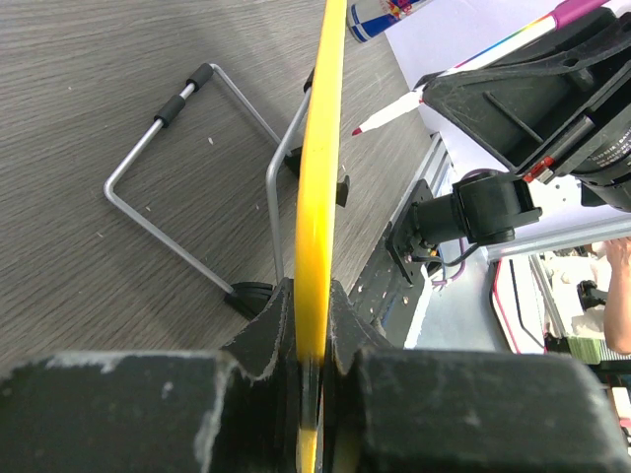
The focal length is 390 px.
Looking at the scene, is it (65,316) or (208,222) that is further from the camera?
(208,222)

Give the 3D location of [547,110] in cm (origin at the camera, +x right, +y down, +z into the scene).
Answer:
(14.2, -7.9, 23.6)

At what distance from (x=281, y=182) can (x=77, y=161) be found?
0.17 meters

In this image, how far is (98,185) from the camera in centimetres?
21.3

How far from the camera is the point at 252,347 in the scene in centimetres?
8.1

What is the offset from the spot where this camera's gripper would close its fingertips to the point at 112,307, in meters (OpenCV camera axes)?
(-0.105, 0.019, 0.055)

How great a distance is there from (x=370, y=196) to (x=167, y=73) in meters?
0.28

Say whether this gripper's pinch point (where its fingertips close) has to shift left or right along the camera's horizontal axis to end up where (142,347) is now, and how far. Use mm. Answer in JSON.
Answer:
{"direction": "left", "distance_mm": 92}

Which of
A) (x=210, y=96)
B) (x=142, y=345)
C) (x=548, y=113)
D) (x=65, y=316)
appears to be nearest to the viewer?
(x=65, y=316)

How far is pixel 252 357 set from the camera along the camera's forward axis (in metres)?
0.07

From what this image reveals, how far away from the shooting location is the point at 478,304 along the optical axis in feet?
2.34

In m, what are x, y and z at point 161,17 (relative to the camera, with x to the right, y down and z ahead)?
(-0.113, -0.161, 0.278)

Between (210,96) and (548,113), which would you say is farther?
(210,96)

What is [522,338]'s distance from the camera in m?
0.82

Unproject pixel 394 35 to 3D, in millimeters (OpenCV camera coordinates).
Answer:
(141, -364, 689)

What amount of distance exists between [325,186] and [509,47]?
19.7 centimetres

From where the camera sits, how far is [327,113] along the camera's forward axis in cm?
9.9

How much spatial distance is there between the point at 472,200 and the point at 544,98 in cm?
24.7

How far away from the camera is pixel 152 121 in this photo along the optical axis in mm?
251

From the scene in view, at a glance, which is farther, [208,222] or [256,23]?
[256,23]

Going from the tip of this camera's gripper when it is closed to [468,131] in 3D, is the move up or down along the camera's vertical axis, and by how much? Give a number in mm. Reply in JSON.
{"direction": "up", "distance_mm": 84}

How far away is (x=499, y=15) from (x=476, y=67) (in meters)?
0.51

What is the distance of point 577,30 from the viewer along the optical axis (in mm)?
228

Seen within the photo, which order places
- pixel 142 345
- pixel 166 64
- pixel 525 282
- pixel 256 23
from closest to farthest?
pixel 142 345 → pixel 166 64 → pixel 256 23 → pixel 525 282

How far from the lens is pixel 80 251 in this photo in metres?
0.20

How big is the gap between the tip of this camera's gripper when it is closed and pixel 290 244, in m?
0.19

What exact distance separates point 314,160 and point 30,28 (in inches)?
8.26
